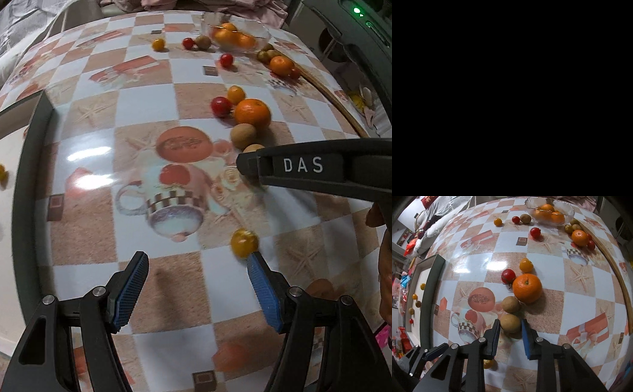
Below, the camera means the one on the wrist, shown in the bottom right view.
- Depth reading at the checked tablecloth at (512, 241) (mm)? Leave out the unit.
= 160
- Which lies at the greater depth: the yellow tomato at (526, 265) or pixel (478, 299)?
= pixel (478, 299)
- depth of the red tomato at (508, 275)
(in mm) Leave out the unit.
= 127
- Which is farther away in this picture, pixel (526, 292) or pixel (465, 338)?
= pixel (465, 338)
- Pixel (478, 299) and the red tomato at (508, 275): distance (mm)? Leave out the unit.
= 66
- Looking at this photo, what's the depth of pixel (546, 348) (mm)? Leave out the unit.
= 64
